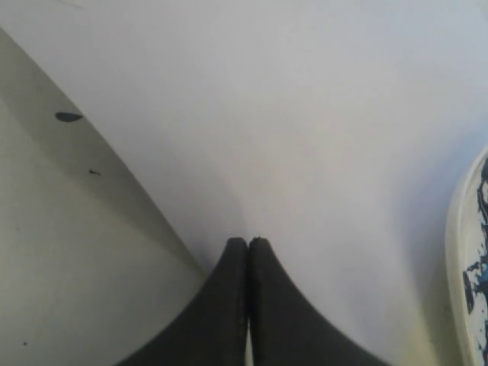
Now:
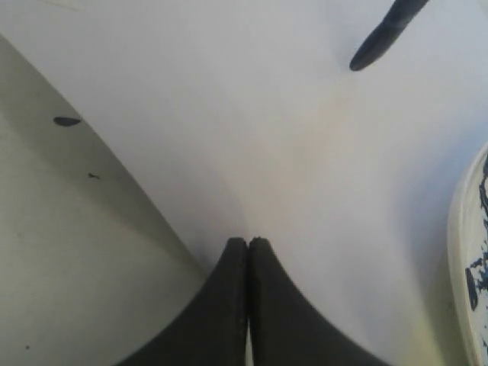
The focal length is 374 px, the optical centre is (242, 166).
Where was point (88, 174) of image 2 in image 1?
[89, 170]
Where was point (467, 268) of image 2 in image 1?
[464, 272]
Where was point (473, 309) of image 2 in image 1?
[470, 313]
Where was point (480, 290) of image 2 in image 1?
[476, 293]
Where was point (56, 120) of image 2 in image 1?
[57, 115]
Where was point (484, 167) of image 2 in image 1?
[482, 171]
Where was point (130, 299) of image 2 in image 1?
[129, 297]
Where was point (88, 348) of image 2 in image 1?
[87, 345]
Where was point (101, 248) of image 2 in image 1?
[101, 245]
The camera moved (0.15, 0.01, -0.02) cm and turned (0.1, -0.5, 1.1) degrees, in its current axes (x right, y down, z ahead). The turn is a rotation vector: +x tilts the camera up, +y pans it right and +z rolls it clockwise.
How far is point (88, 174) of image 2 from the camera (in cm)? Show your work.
In image 1: (89, 170)
Lens distortion: small
Corrected for the turn = (89, 170) rotated by (-0.1, 0.5, -1.1) degrees = (93, 174)
Parallax in x = 93 - 88 = 5 px, too small to triangulate
Estimated depth: about 11.4 cm
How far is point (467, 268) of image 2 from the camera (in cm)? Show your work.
In image 1: (464, 272)
Lens distortion: small
Corrected for the turn = (464, 272) rotated by (-0.1, 0.5, -1.1) degrees = (471, 269)
Parallax in x = 471 - 467 = 4 px, too small to triangulate
Estimated depth: about 18.8 cm
